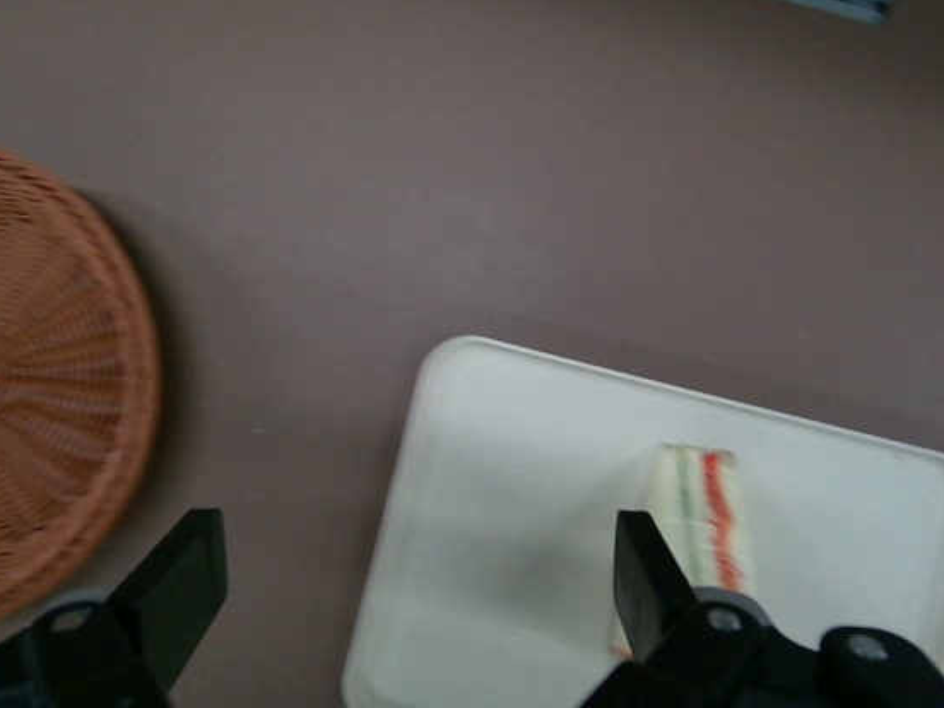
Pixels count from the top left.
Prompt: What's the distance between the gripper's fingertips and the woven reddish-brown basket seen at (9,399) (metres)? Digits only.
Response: 0.391

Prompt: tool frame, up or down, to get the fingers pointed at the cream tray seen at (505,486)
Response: down

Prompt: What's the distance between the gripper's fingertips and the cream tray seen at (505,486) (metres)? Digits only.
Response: 0.282

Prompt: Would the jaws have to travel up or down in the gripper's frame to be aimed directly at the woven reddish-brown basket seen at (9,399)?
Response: down

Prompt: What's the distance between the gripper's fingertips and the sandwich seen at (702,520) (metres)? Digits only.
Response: 0.191

